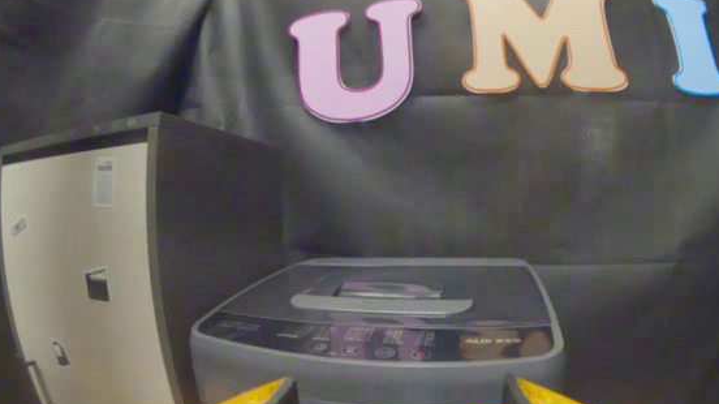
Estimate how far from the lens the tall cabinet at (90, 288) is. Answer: Around 0.417 m
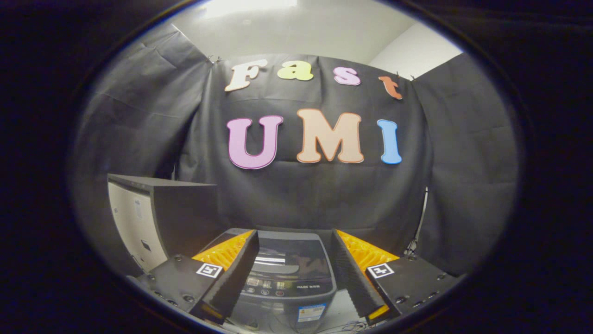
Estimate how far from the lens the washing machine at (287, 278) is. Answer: Around 0.286 m
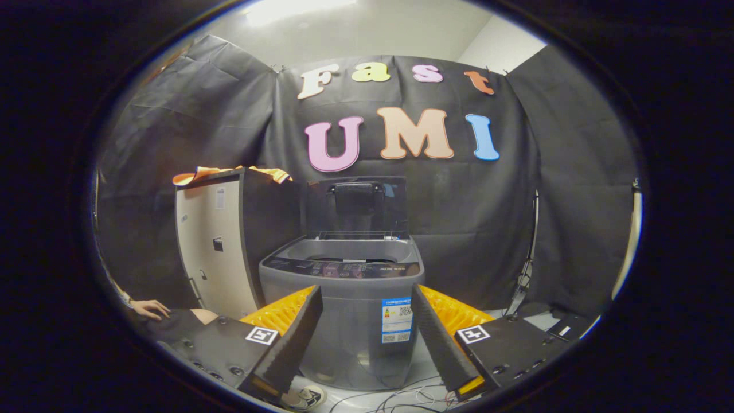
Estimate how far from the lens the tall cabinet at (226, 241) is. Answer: Around 0.348 m
